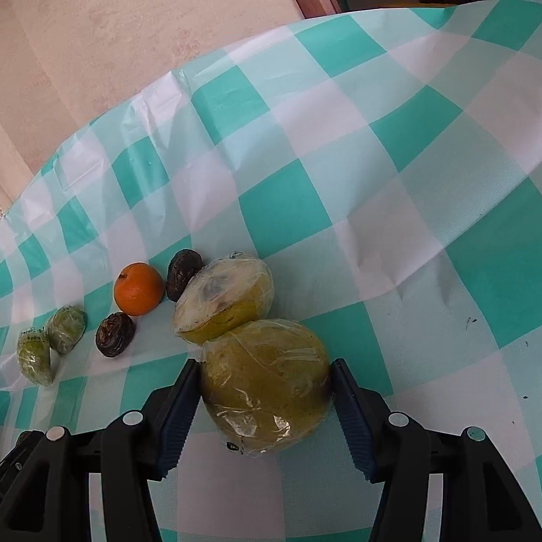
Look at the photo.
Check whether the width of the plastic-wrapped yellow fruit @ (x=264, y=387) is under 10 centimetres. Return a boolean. True
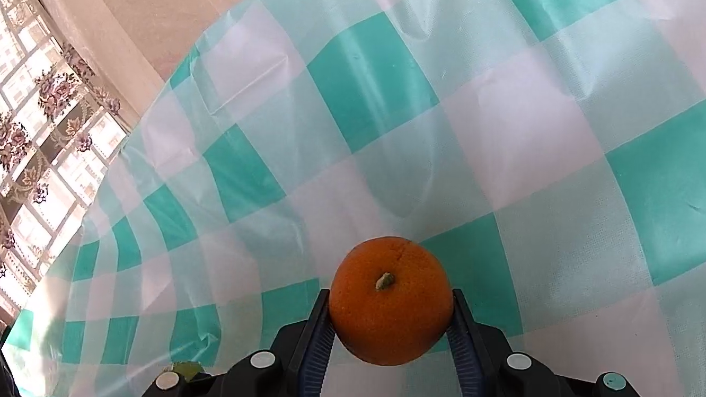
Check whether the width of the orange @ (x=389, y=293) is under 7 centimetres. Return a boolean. True
